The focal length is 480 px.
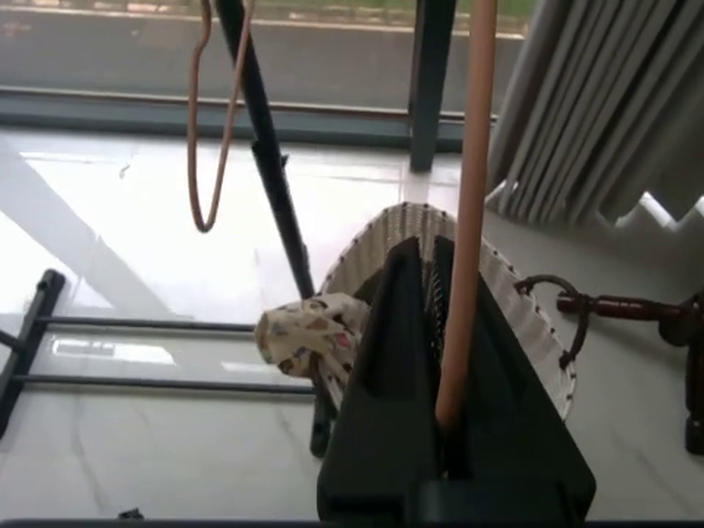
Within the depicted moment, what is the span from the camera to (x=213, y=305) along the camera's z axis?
4.040 ft

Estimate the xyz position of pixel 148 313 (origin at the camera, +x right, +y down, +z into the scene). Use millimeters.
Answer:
(-508, 124, 1228)

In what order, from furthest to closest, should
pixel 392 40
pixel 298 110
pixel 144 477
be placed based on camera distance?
pixel 298 110, pixel 392 40, pixel 144 477

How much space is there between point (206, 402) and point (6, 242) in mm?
743

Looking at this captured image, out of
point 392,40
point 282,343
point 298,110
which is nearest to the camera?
point 282,343

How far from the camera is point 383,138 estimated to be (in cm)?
143.1

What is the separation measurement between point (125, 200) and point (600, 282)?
134.2 cm

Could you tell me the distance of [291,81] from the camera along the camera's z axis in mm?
1383

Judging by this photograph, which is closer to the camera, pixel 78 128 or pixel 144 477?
pixel 144 477

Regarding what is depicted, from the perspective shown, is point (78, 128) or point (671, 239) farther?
point (78, 128)

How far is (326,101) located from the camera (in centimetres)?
143.5

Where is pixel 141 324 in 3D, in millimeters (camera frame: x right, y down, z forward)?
(-510, 148, 1190)

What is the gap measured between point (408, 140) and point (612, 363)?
83.3cm

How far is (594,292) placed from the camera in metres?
1.21

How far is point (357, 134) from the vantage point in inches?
56.12

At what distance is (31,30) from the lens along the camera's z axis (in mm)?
1329

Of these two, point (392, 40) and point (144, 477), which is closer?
point (144, 477)

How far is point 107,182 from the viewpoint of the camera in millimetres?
1429

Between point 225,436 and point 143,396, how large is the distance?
0.720 ft

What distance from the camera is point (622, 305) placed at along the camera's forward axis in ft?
3.49

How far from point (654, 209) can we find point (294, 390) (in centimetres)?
114.6

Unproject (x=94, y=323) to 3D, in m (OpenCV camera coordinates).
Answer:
(-0.624, 0.145, 1.194)

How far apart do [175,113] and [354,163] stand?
56.6 cm
